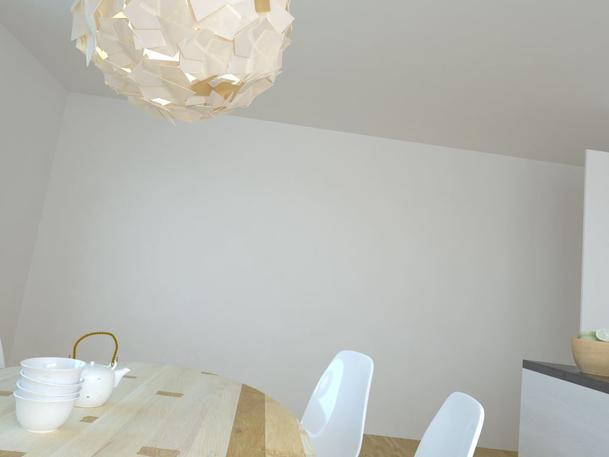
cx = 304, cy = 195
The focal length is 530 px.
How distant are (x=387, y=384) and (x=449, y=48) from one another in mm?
2990

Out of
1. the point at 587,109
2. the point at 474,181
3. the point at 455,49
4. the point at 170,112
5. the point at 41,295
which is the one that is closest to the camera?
the point at 170,112

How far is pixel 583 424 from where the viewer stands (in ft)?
6.81

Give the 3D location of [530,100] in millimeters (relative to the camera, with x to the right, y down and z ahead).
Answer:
(1643, -685, 3821)

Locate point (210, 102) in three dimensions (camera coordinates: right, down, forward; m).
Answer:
(-0.27, -0.26, 1.51)

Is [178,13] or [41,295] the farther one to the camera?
[41,295]

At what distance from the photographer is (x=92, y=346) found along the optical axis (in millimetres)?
4573

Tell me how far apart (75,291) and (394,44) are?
342 centimetres

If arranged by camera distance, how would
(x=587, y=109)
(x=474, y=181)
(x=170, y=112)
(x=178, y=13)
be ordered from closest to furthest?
(x=178, y=13) < (x=170, y=112) < (x=587, y=109) < (x=474, y=181)

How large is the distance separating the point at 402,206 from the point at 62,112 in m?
3.29

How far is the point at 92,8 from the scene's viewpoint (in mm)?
1328

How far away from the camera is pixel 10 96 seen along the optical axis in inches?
155

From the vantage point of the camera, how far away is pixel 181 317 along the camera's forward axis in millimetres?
4670

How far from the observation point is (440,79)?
366cm

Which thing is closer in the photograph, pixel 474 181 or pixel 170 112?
pixel 170 112

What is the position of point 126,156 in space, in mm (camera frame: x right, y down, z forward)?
(-1653, -357, 4884)

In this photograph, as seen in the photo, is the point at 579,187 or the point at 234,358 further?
the point at 579,187

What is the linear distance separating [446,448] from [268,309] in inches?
129

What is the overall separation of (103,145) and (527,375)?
13.1 feet

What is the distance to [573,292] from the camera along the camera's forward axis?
196 inches

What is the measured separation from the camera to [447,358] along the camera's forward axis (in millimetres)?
4789

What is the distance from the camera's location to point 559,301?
4.96 m

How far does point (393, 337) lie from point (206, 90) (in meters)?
3.84
